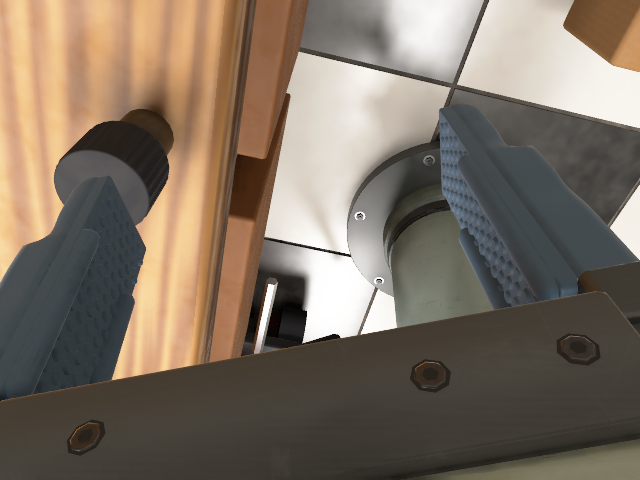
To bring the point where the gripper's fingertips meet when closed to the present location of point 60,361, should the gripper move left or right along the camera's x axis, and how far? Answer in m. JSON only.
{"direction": "left", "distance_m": 0.042}

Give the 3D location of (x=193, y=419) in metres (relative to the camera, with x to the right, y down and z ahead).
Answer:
(-0.016, 0.022, 0.062)

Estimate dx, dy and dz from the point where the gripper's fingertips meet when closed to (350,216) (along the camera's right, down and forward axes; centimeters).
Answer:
(8.6, -4.1, 109.6)

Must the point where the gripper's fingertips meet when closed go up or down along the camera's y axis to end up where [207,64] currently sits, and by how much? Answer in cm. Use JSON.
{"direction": "up", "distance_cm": 9.0}

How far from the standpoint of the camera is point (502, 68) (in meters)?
1.054

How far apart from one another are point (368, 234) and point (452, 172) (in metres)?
1.143

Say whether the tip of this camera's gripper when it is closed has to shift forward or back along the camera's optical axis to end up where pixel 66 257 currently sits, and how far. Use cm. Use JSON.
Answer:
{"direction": "back", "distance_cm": 3.7}

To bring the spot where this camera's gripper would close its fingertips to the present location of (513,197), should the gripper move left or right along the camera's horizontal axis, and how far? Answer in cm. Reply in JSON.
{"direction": "right", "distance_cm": 5.0}

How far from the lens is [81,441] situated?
0.205 ft

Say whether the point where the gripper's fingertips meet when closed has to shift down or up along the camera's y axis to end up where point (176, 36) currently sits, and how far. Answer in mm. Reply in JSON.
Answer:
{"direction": "up", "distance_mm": 104}

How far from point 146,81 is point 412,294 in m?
0.748

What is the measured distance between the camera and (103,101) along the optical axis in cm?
32.8

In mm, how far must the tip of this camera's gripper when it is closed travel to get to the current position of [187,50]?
194

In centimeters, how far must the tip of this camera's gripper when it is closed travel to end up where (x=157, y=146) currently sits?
17.2

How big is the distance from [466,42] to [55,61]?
89.7 cm

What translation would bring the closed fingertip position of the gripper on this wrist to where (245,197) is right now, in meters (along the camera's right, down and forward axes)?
(-0.081, -0.036, 0.479)

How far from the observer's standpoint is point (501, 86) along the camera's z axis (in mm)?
1077

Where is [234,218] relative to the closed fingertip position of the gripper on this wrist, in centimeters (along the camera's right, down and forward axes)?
(-8.9, -0.8, 44.4)

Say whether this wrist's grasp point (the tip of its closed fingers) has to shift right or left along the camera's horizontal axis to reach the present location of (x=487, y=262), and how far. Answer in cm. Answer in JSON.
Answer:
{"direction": "right", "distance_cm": 5.1}

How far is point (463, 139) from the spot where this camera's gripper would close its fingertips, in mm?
54
